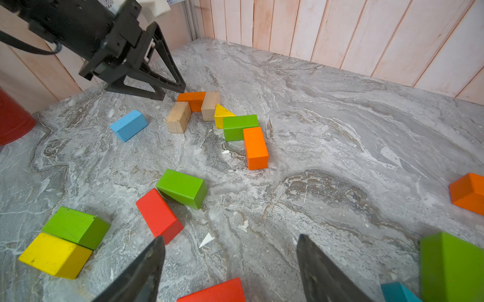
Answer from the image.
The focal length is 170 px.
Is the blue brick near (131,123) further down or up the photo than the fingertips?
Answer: Up
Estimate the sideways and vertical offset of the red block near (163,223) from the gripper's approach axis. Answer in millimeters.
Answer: 80 millimeters left, 72 millimeters down
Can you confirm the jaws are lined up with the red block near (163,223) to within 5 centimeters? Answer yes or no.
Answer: No
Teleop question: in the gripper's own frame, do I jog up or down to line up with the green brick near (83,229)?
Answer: Down
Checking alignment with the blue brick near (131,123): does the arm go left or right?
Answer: Left
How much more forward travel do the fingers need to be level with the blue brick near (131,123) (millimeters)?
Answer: About 249 millimeters
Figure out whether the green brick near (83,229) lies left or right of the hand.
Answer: Left
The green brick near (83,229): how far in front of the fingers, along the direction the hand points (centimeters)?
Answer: About 7.5 centimeters
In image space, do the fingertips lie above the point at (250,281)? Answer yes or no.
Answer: Yes
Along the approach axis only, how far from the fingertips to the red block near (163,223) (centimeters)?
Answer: About 7.6 centimeters
